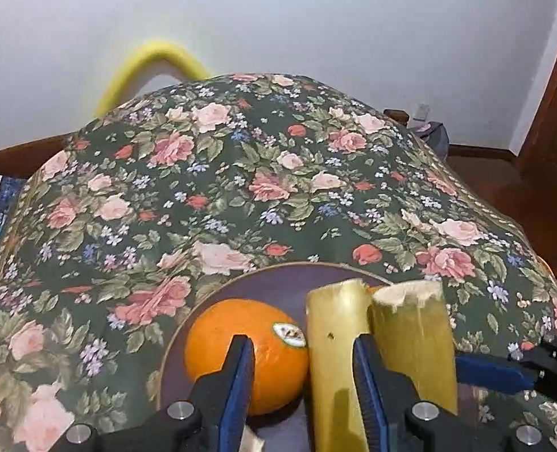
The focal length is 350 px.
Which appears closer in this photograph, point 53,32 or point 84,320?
point 84,320

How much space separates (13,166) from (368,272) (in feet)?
2.743

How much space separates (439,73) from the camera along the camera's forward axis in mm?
1517

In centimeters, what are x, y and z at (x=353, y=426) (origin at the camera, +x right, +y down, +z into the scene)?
(3.3, 9.2, 14.0)

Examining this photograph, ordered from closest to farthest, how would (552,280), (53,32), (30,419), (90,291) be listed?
(30,419) < (90,291) < (552,280) < (53,32)

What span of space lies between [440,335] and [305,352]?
0.068 m

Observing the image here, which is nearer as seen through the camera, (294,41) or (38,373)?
(38,373)

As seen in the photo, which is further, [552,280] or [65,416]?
[552,280]

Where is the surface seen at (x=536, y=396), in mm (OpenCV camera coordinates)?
(189, 123, 183)

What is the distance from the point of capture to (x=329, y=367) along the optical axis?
0.154 metres

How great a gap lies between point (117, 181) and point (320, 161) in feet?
0.895

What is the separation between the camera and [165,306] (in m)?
0.235

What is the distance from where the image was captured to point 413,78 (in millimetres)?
1513

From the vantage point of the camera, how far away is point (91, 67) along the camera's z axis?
1105 mm

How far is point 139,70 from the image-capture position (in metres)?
1.167

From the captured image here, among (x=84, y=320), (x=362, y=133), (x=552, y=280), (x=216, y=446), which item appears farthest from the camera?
(x=362, y=133)

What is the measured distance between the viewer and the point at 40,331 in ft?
0.658

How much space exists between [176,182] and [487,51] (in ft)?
6.068

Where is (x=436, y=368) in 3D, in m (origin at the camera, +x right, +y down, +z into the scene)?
(0.071, 0.064, 0.137)

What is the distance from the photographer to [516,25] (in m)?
1.361

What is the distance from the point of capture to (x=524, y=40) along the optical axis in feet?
4.692

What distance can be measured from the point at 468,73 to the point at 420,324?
189.4 centimetres

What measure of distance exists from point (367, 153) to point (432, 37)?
134.3 centimetres
